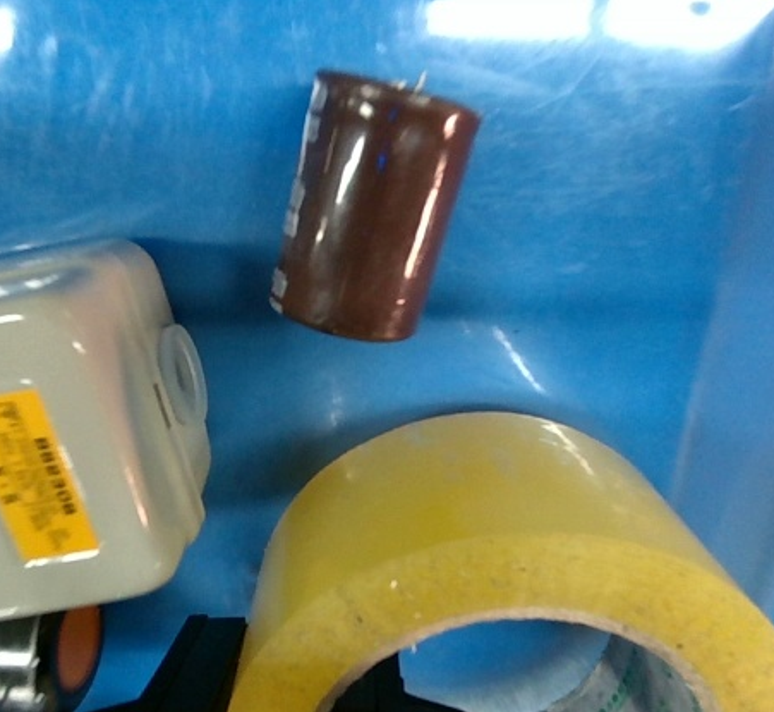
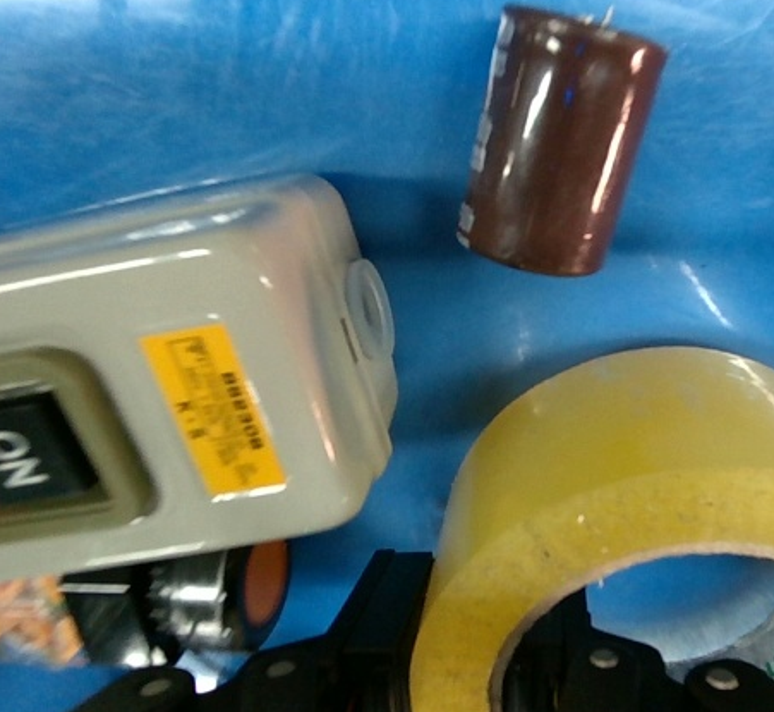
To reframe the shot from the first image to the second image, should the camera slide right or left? left
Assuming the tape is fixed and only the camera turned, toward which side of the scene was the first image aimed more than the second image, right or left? right
